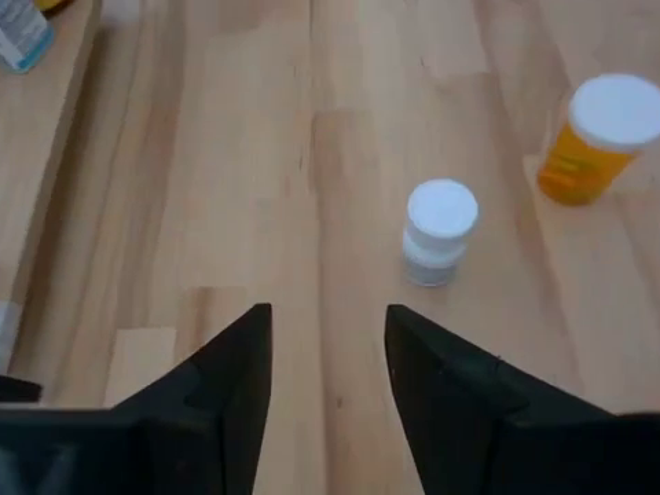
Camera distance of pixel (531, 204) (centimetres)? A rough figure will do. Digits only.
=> 30
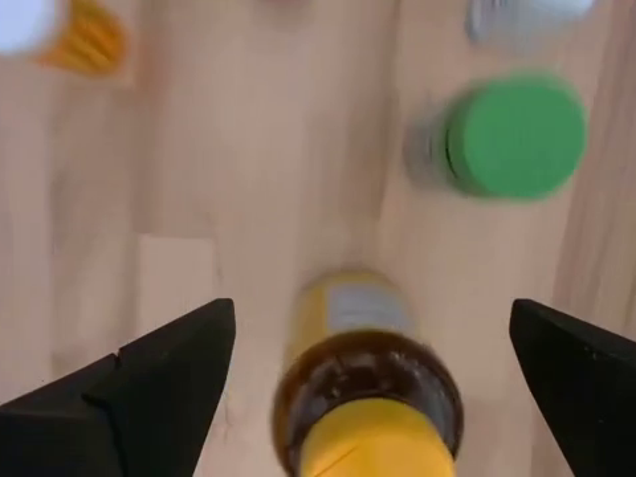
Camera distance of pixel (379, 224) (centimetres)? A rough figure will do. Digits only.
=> 24
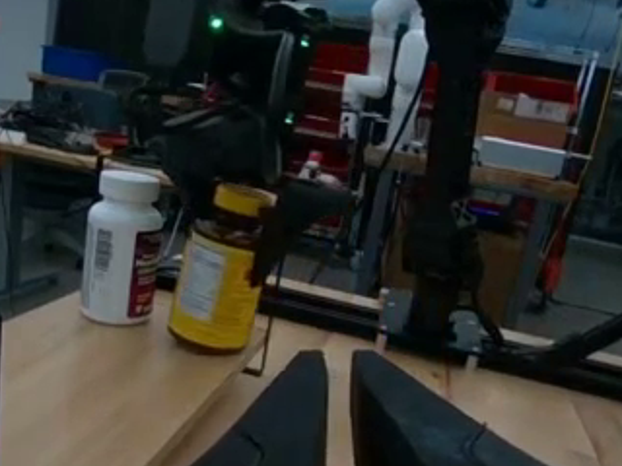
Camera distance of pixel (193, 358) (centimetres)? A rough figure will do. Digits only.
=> 51
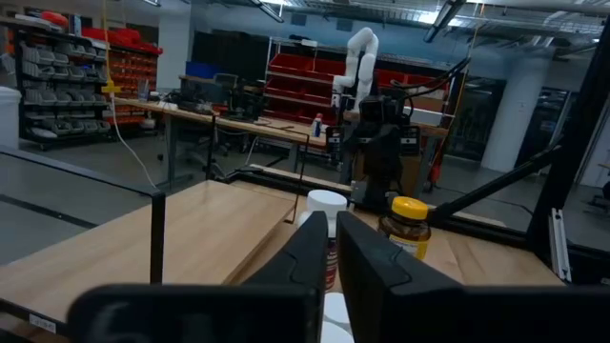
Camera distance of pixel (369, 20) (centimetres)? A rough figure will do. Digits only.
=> 448
